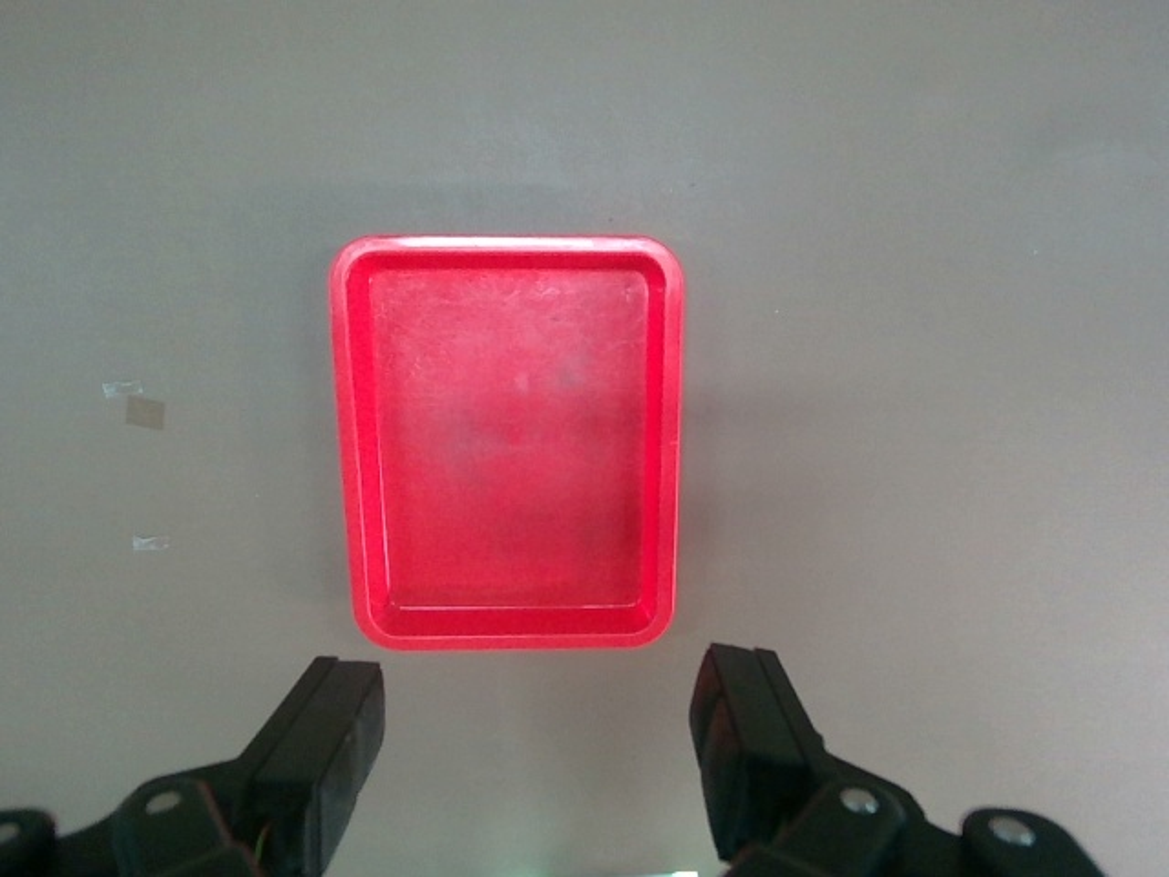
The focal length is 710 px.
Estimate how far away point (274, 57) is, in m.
0.513
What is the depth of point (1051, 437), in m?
0.593
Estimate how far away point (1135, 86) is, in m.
0.534
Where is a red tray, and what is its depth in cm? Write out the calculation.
Position in the image: (508, 366)
Opposite edges: (506, 238), (506, 647)
Size in pixels = 647 - 238 = 409 px
Actual size ≈ 32.9 cm
Depth = focal length · actual size / size in pixels = 710 · 32.9 / 409 = 57.1 cm
